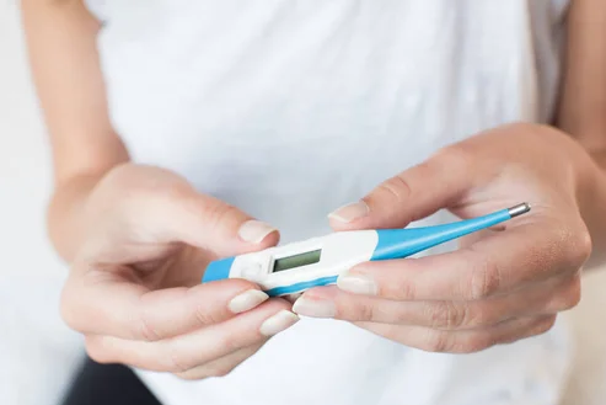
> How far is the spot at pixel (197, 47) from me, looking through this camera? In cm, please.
52.2
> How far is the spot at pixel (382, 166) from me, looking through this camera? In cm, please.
53.0
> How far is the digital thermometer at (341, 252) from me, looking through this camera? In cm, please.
41.0
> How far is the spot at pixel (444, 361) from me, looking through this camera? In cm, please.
53.2
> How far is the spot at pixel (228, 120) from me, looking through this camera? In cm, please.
53.3
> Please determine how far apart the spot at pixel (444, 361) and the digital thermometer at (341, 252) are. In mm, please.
143
